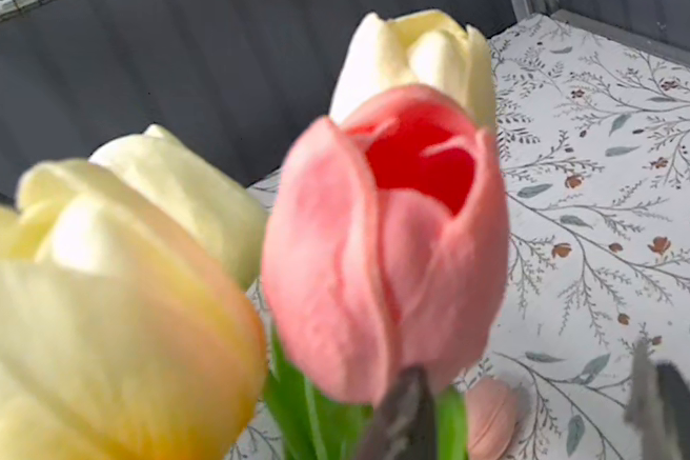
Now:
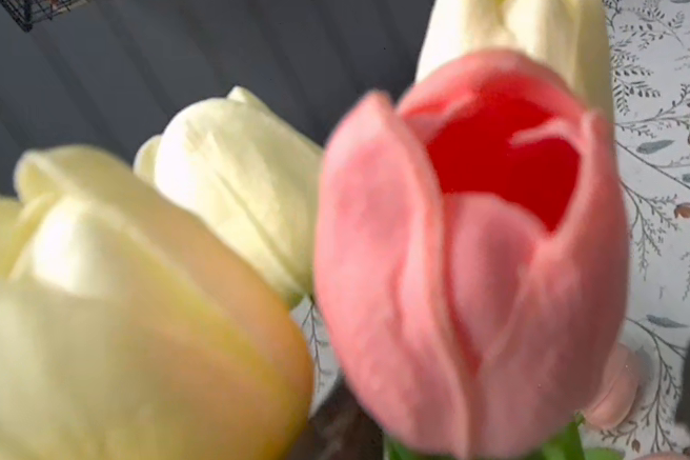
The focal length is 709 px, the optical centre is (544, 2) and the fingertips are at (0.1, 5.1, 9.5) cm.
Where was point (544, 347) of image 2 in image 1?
[448, 303]
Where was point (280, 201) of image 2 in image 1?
[199, 221]
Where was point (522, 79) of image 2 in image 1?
[433, 106]
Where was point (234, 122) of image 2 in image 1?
[153, 156]
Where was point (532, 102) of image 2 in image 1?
[439, 125]
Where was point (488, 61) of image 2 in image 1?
[407, 93]
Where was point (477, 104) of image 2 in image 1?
[398, 126]
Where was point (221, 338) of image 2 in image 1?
[206, 309]
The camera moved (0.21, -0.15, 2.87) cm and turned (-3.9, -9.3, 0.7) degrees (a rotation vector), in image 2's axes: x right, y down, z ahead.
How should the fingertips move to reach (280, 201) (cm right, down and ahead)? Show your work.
In image 1: (199, 221)
Lens distortion: small
Corrected for the turn = (199, 221) rotated by (3.9, 9.3, -0.7) degrees = (339, 161)
Parallax in x = 339 - 280 = 59 px
Pixels from centre = 339 - 544 = -205 px
Depth = (focal length × move right - pixels from centre × move ahead) / parallax = (709 × 0.21 - (-205) × 2.87) / 59 = (148.89 - (-588.35)) / 59 = 737.24 / 59 = 12.5 cm
Right of the camera ≈ -4.7 cm
Down from the camera ≈ 3.3 cm
Offset = (right, down, depth) - fingertips = (-4.7, 3.3, 12.5) - (0.1, 5.1, 9.5) = (-4.8, -1.8, 3.0) cm
Would closing now pinch that exact spot? no
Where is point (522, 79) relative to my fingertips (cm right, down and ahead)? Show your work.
In image 1: (433, 106)
Lens distortion: small, but non-square pixels can throw off triangulation
Depth by eye ≈ 7.8 cm
Right of the camera = (x - centre x) × depth / focal length = (522 - 544) × 7.8 / 709 = -0.2 cm
Down from the camera = (y - centre y) × depth / focal length = (79 - 2) × 7.8 / 709 = 0.8 cm
Offset = (right, down, depth) - fingertips = (-0.2, 0.8, 7.8) - (0.1, 5.1, 9.5) = (-0.3, -4.3, -1.7) cm
Would closing now pinch that exact spot? no
